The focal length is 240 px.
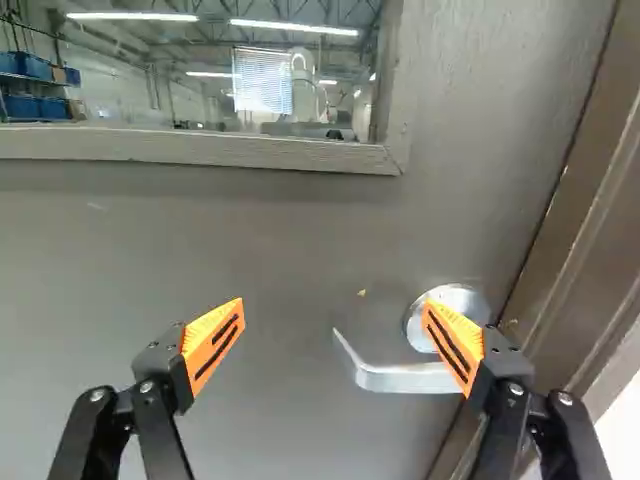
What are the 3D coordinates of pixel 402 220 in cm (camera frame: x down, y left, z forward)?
(-2.6, -6.5, 21.1)

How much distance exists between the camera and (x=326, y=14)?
158 millimetres

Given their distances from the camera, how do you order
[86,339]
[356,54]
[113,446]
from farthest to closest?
[86,339] → [356,54] → [113,446]

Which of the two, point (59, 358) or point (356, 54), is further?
point (59, 358)

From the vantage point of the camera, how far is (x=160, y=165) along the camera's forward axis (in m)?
0.183

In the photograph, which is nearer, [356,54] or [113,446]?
[113,446]

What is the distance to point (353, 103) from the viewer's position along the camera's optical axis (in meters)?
0.181

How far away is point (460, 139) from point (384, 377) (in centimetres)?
19.9

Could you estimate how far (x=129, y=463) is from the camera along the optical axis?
33.1 cm

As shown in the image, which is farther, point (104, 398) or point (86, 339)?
point (86, 339)

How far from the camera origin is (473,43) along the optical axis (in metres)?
0.164

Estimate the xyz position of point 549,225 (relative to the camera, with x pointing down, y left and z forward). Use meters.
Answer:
(-0.021, -0.190, 0.203)

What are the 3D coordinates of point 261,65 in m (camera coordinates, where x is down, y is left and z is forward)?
(-0.132, 0.048, 0.171)

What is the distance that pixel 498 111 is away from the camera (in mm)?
181

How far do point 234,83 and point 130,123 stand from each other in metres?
0.086

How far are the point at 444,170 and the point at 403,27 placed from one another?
102mm

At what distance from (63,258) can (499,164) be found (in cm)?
38.6

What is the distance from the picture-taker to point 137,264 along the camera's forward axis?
0.212 metres

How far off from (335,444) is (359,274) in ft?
0.888

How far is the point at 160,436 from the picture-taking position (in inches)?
3.35

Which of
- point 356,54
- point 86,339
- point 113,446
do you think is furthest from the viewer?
point 86,339

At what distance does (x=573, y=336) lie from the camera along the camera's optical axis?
0.616 ft

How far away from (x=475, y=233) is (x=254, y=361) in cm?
26.1
